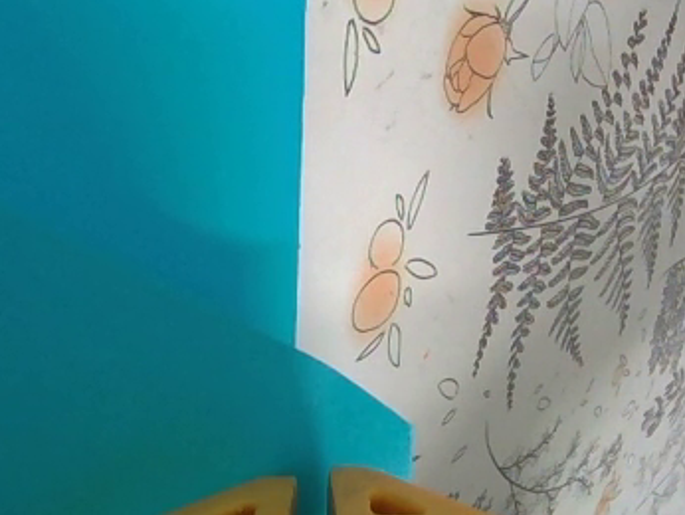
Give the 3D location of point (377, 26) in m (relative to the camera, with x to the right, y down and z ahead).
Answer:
(0.005, -0.033, 0.110)

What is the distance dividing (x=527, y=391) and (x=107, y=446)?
5.35 inches

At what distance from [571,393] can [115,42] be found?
0.613ft

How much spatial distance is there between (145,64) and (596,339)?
187mm

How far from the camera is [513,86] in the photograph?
0.146 metres

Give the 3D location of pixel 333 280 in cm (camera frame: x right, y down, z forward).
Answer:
(-0.1, 0.3, 12.2)

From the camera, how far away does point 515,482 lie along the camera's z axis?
8.55 inches

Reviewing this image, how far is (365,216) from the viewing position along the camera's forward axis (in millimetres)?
123

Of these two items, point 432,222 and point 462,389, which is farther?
point 462,389

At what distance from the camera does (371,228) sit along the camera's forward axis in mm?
125

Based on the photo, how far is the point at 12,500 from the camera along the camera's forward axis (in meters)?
0.081

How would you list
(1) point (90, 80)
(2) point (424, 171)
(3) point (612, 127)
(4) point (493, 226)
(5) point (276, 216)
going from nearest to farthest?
(1) point (90, 80) < (5) point (276, 216) < (2) point (424, 171) < (4) point (493, 226) < (3) point (612, 127)

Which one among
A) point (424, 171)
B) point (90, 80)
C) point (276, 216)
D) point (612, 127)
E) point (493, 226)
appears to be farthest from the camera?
point (612, 127)

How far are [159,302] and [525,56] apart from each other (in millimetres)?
91

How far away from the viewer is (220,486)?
10.3 cm

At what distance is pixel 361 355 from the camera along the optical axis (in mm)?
135

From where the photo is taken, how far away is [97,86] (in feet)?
0.245

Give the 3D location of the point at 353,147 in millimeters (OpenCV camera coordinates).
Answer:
(2, -16, 115)

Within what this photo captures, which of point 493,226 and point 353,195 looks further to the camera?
point 493,226

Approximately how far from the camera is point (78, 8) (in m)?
0.070

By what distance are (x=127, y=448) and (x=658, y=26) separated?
16.6cm

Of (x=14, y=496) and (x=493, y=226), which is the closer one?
(x=14, y=496)

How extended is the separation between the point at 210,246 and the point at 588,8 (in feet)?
0.353
